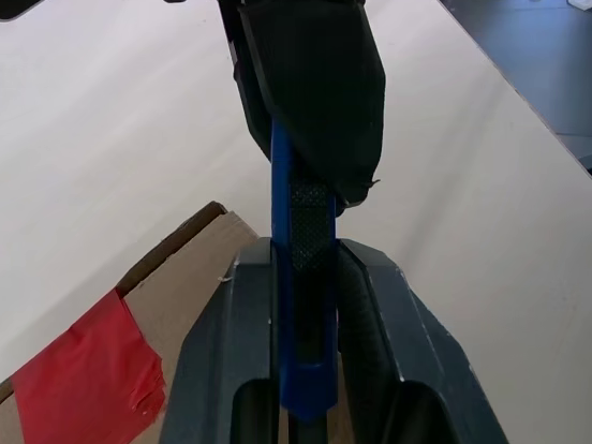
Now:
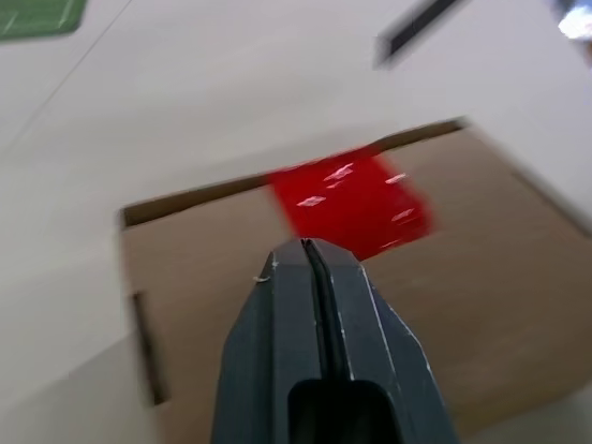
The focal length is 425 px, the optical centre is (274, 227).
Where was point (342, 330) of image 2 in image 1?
on the gripper
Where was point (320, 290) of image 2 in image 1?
on the gripper
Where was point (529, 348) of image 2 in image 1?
out of view
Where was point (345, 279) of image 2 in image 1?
on the gripper
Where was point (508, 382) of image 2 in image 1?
out of view
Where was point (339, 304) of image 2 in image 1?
on the gripper
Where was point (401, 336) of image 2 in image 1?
on the gripper
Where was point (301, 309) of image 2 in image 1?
on the gripper
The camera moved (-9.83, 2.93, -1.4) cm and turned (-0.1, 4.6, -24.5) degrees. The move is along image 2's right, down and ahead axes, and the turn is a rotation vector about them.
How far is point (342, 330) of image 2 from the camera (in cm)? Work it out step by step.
Same point in image 1: it moves with the camera, so can't triangulate
Depth by eye ≈ 6.2 cm
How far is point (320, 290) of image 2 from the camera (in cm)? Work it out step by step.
Same point in image 1: it moves with the camera, so can't triangulate
Depth by eye ≈ 7.2 cm
